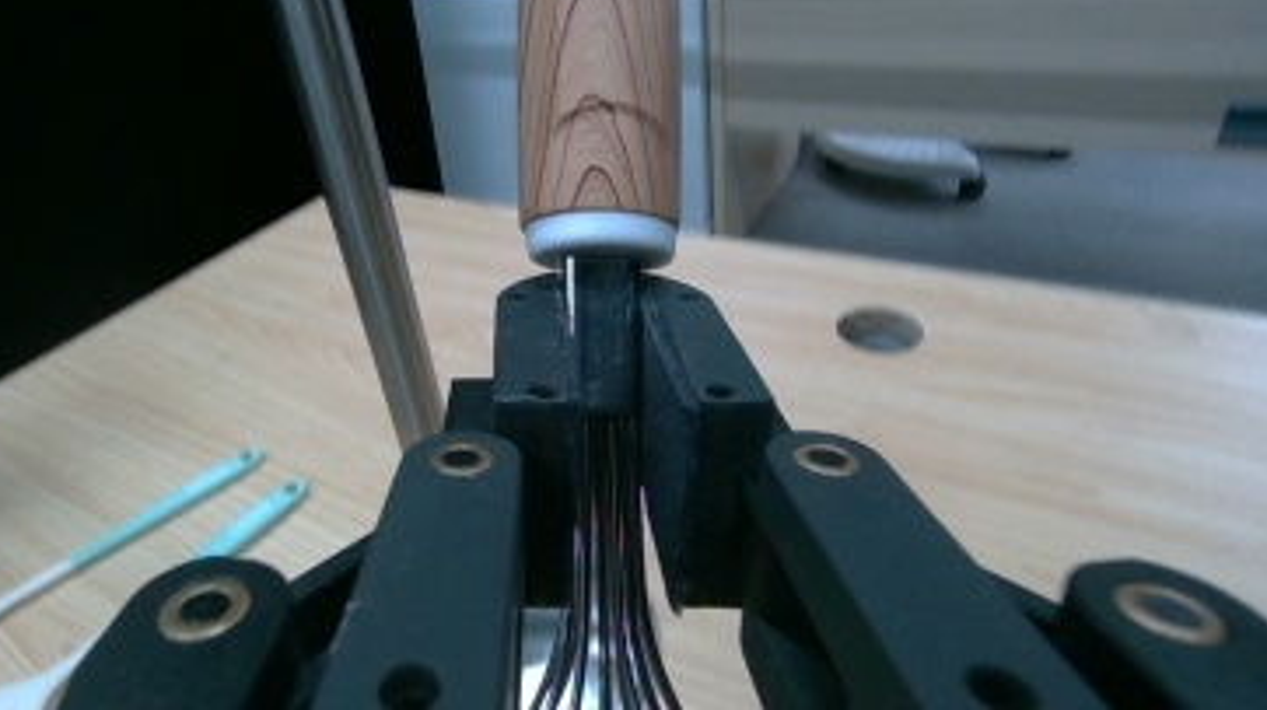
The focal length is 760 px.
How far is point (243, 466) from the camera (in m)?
0.436
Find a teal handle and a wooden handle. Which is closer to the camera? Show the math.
Teal handle: at (218, 473), depth ≈ 43.1 cm
Wooden handle: at (596, 47), depth ≈ 11.5 cm
Comparison: 11.5 < 43.1
Closer: wooden handle
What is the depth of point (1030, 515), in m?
0.338
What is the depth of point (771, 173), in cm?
191.7
